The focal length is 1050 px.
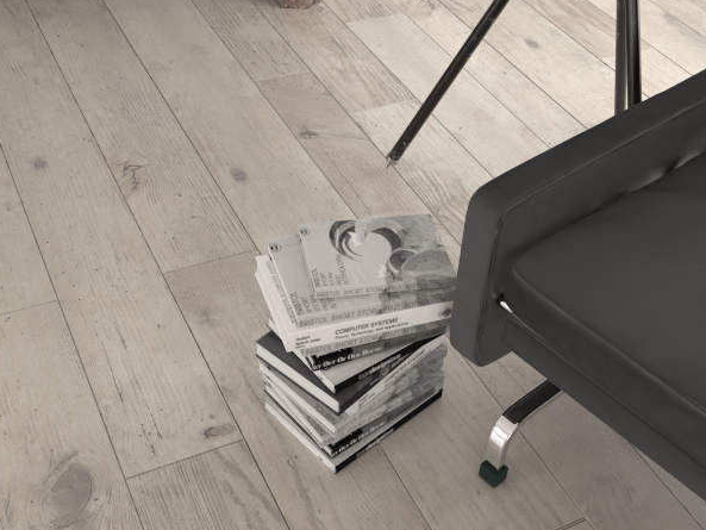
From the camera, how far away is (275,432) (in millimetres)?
1979

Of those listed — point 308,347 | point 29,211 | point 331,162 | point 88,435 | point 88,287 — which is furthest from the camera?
point 331,162

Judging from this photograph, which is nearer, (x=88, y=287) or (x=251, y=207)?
(x=88, y=287)

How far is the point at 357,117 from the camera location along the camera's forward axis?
2.80 meters

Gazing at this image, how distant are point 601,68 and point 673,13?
53 cm

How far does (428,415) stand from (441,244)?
37 cm

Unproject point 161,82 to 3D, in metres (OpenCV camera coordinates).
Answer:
(-0.53, -0.50, 2.86)

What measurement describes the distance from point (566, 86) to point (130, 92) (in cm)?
124

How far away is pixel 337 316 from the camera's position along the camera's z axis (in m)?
1.74

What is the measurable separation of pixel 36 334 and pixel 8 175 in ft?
1.78

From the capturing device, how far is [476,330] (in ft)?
5.66

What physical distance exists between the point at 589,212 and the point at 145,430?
2.89 ft

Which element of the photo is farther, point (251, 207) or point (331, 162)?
point (331, 162)

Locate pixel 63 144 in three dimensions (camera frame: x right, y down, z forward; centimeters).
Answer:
(-71, -30, 260)

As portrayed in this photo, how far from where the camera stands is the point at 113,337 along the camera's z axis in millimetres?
2128

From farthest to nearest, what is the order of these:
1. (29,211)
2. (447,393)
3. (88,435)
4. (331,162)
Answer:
(331,162) → (29,211) → (447,393) → (88,435)

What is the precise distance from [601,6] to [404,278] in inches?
79.6

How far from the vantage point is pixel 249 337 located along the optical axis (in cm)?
215

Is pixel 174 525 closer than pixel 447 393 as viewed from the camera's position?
Yes

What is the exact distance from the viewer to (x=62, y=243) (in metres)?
2.33

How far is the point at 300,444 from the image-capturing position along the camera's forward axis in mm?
1962

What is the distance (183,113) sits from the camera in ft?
9.02

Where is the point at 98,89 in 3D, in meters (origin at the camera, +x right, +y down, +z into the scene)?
(-0.68, -0.47, 2.81)
